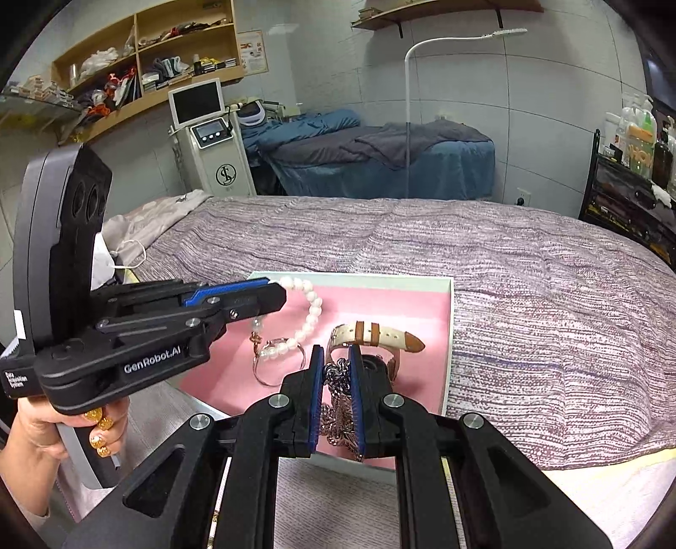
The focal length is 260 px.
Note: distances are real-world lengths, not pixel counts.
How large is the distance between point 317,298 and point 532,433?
0.216 meters

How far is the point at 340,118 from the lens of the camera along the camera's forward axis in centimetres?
162.5

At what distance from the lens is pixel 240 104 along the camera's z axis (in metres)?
1.335

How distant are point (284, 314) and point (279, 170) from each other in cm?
155.1

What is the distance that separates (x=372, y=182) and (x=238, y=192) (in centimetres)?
95.0

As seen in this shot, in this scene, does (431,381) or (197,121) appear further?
(197,121)

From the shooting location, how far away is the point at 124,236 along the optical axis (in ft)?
1.697

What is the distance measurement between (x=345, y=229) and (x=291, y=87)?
2.814 meters

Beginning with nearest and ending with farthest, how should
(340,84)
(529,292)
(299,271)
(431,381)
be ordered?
(431,381) < (529,292) < (299,271) < (340,84)

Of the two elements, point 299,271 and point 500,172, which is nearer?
point 299,271

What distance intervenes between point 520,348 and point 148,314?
252 millimetres

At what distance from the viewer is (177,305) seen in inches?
5.52

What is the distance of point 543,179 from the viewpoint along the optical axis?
34.15 inches

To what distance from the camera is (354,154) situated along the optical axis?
910 millimetres

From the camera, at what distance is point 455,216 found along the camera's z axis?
351 mm

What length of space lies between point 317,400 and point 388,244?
283 millimetres

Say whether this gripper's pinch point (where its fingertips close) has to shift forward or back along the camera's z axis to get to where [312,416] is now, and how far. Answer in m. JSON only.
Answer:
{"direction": "back", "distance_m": 0.053}

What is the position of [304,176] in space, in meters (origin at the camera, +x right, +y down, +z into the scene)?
(-0.185, -0.597, 1.335)

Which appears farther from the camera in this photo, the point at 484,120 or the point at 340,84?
the point at 340,84

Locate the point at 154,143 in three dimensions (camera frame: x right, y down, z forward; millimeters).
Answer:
(-1348, -1035, 1334)

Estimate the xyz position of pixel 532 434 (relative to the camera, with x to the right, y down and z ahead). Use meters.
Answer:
(0.127, 0.098, 0.112)

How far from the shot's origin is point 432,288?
0.201 meters

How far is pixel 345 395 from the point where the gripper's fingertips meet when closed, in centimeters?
2.2

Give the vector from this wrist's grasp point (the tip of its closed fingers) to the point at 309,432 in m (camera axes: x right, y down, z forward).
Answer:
(-0.010, 0.009, -0.059)

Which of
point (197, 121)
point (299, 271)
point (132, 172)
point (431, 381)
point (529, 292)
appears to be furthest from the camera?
point (132, 172)

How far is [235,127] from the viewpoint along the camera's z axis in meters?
1.274

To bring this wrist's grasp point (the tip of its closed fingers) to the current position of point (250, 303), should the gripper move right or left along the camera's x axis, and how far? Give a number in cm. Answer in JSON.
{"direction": "left", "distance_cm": 4.9}
